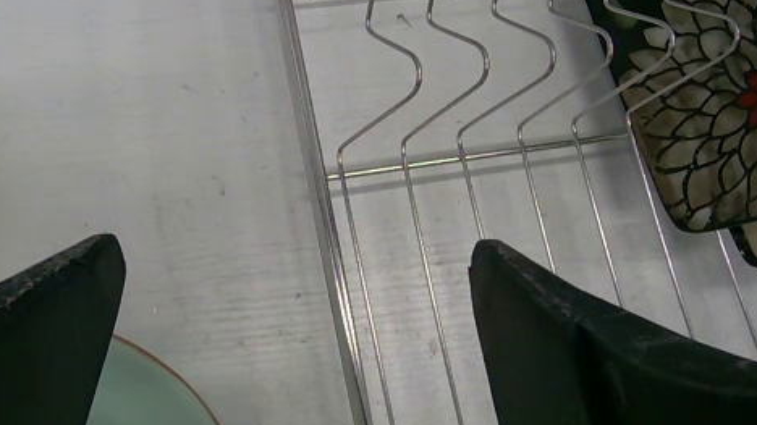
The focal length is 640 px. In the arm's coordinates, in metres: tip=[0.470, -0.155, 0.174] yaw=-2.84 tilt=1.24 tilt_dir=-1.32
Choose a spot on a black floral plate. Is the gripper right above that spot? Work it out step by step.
Black floral plate: at (743, 143)
Spot straight below the gripper: (262, 331)
Gap right in the image: about 0.207 m
Gap up in the image: about 0.078 m
Image right, in the arm's axes = (cos(yaw), sin(yaw)) = (cos(-2.84), sin(-2.84)) = (-0.955, -0.297)
Image up, in the arm's axes = (-sin(yaw), cos(yaw)) = (0.297, -0.955)
Move = gap right * image right + gap up * image up = 0.207 * (-0.955, -0.297) + 0.078 * (0.297, -0.955) = (-0.175, -0.136) m
Goal = tip + move = (0.470, -0.155) + (-0.175, -0.136) = (0.295, -0.291) m
Distance to move = sqrt((-0.175)^2 + (-0.136)^2) = 0.222 m
Lined up (within 0.02 m)? 0.222 >= 0.02, so no
